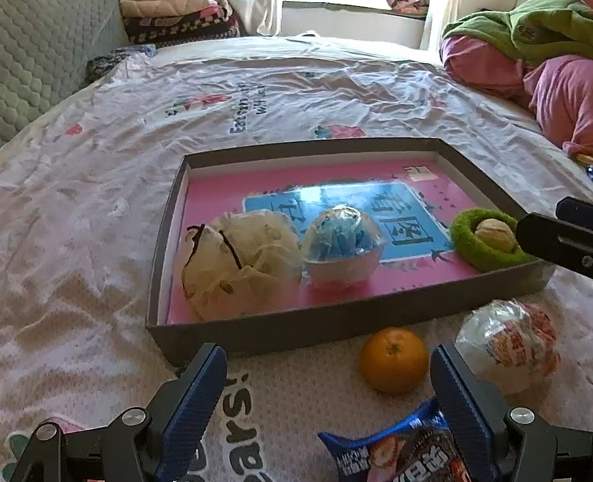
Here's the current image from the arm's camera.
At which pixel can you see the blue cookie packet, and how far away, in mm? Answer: column 405, row 476, 114 mm
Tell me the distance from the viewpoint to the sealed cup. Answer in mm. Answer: 184 mm
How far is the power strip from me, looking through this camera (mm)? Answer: not visible
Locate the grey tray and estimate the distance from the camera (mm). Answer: column 283, row 335, 186 mm
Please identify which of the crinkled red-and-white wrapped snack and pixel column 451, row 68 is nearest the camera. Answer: the crinkled red-and-white wrapped snack
